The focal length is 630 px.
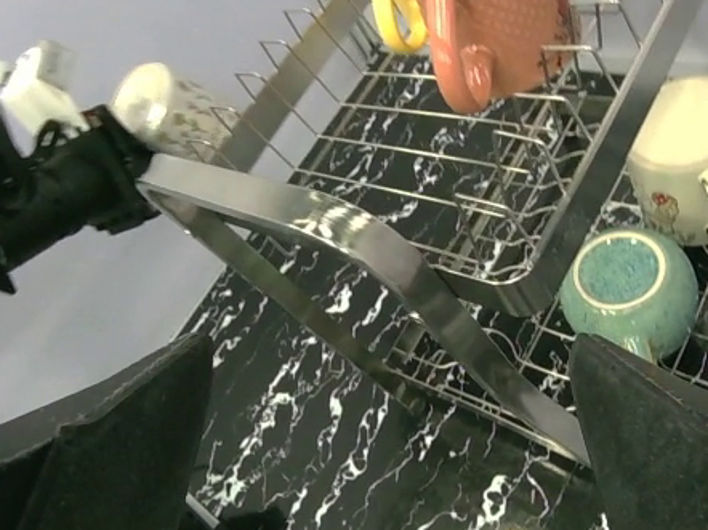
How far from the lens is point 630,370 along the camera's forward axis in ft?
0.364

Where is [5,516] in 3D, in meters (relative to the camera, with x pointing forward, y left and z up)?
(0.073, 0.040, -0.029)

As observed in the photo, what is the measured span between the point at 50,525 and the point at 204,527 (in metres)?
0.700

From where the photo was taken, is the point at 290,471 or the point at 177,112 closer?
the point at 177,112

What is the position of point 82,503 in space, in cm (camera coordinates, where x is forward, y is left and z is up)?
(9.0, 3.8, -3.4)

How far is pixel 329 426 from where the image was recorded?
2.326ft

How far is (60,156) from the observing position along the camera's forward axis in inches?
19.36

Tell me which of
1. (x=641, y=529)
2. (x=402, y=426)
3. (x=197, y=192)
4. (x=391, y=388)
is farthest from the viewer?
(x=402, y=426)

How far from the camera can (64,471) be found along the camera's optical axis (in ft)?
0.280

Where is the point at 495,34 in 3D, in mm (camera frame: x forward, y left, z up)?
(311, -71, 116)

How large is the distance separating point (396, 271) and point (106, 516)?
0.170m

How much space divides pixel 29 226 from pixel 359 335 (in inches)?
15.41

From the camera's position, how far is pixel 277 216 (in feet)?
0.878

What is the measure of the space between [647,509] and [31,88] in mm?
505

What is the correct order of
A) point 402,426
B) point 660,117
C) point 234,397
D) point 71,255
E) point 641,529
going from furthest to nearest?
point 71,255 → point 234,397 → point 402,426 → point 660,117 → point 641,529

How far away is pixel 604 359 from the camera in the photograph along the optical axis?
0.399 feet

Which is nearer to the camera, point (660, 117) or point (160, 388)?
point (160, 388)

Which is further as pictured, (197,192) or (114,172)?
(114,172)

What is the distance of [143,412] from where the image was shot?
11.1 centimetres

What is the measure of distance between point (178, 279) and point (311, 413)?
14.40 inches

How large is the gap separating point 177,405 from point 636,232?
45.0cm

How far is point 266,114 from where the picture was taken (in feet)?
1.443

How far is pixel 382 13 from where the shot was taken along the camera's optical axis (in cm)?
37.1
